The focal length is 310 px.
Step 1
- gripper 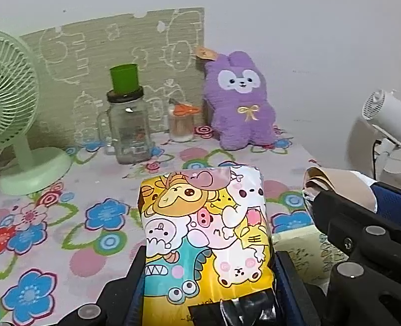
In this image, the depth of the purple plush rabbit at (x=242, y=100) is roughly 23.7 in.
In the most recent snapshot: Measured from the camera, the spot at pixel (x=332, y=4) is 25.9 in away.
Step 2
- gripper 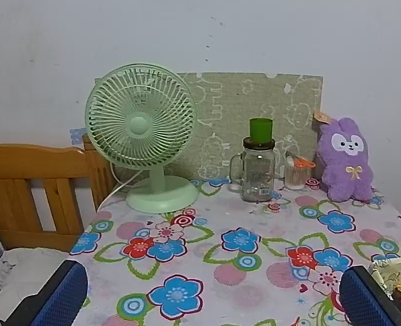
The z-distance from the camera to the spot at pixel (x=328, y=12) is 26.3 in.
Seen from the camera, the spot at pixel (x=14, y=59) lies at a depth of 28.8 in.
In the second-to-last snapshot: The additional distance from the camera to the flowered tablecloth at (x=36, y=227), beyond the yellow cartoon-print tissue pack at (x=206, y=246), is 13.2 in.
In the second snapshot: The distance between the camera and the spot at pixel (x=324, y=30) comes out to 27.0 in.
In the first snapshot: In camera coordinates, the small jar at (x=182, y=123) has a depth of 25.4 in.
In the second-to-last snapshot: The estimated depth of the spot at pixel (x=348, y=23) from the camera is 27.0 in.
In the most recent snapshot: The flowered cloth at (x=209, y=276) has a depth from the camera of 18.4 in.
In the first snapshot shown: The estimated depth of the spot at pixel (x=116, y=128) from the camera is 21.8 in.
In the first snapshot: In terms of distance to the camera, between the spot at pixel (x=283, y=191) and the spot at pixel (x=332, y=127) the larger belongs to the spot at pixel (x=332, y=127).
